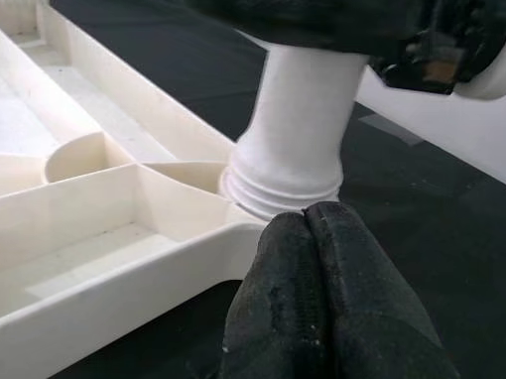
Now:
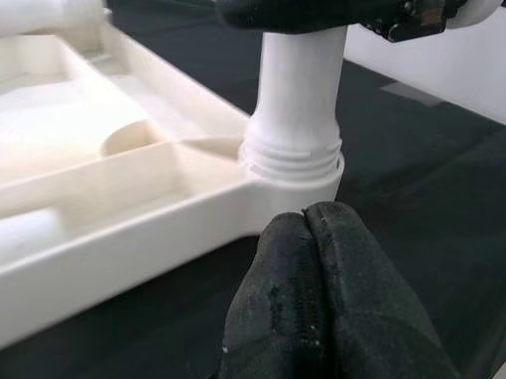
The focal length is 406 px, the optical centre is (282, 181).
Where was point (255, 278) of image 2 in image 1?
on the gripper
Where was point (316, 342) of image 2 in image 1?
on the gripper
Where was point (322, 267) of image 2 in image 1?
on the gripper
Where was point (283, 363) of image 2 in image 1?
on the gripper
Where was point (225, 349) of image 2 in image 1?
on the gripper
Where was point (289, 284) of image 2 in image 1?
on the gripper
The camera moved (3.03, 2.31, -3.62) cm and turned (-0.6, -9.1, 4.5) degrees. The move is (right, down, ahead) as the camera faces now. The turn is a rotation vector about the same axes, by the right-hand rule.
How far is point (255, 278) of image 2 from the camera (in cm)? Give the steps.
Same point in image 1: it moves with the camera, so can't triangulate
Depth ~ 7.1 cm
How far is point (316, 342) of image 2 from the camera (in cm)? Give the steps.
Same point in image 1: it moves with the camera, so can't triangulate
Depth ~ 5.7 cm
